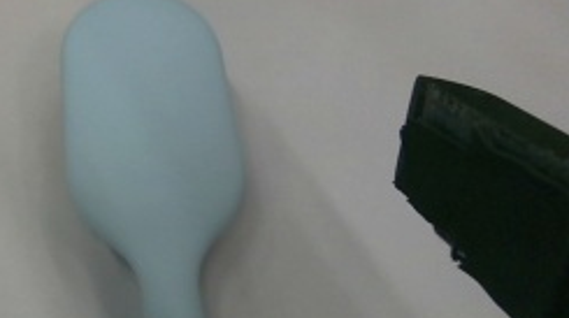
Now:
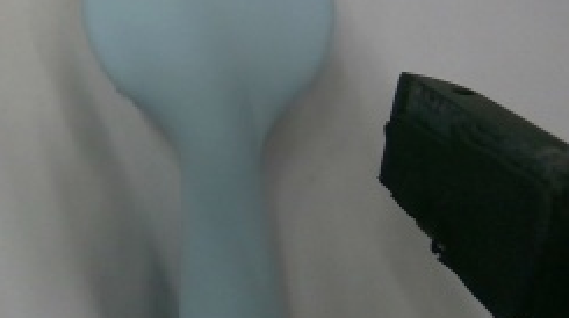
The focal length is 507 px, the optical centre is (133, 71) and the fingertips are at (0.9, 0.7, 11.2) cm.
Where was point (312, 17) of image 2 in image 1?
[230, 168]
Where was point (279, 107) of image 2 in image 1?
[212, 235]
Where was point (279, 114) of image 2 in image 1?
[212, 240]
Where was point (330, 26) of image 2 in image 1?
[244, 176]
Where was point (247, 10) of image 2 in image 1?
[184, 165]
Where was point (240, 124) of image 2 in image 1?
[183, 247]
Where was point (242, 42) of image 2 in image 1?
[182, 189]
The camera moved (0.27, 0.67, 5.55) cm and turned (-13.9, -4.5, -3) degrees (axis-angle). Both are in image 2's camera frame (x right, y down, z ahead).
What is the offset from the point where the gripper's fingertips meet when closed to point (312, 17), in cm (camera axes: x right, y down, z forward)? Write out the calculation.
Same point in image 1: (230, 168)
Lens distortion: small
Corrected for the turn = (230, 168) rotated by (13.9, 4.5, 3) degrees = (268, 50)
Disparity in x = 268 - 312 = -44 px
Pixels from centre = 268 - 133 = 135 px
Depth = (focal length * move right - pixels from centre * move ahead) / disparity = (507 * 0.27 - 135 * 5.55) / (-44) = (136.89 - 749.25) / (-44) = -612.36 / (-44) = 13.9 cm
Right of the camera = (x - centre x) * depth / focal length = (312 - 133) * 13.9 / 507 = 4.9 cm
Down from the camera = (y - centre y) * depth / focal length = (17 - 71) * 13.9 / 507 = -1.5 cm
Offset = (right, down, depth) - fingertips = (4.9, -1.5, 13.9) - (0.9, 0.7, 11.2) = (4.0, -2.2, 2.7) cm
Between the fingers? no
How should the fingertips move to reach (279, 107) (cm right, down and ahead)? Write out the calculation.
Same point in image 1: (212, 235)
Lens distortion: small
Corrected for the turn = (212, 235) rotated by (13.9, 4.5, 3) degrees = (243, 113)
Disparity in x = 243 - 279 = -36 px
Pixels from centre = 243 - 133 = 110 px
Depth = (focal length * move right - pixels from centre * move ahead) / disparity = (507 * 0.27 - 110 * 5.55) / (-36) = (136.89 - 610.5) / (-36) = -473.61 / (-36) = 13.2 cm
Right of the camera = (x - centre x) * depth / focal length = (279 - 133) * 13.2 / 507 = 3.8 cm
Down from the camera = (y - centre y) * depth / focal length = (107 - 71) * 13.2 / 507 = 0.9 cm
Offset = (right, down, depth) - fingertips = (3.8, 0.9, 13.2) - (0.9, 0.7, 11.2) = (2.9, 0.2, 2.0) cm
Between the fingers? no
